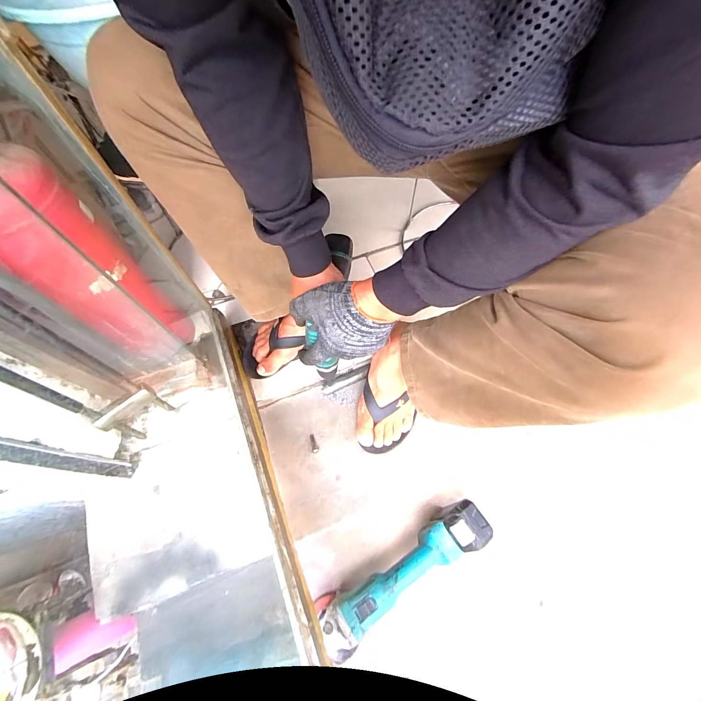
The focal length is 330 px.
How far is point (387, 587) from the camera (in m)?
0.533
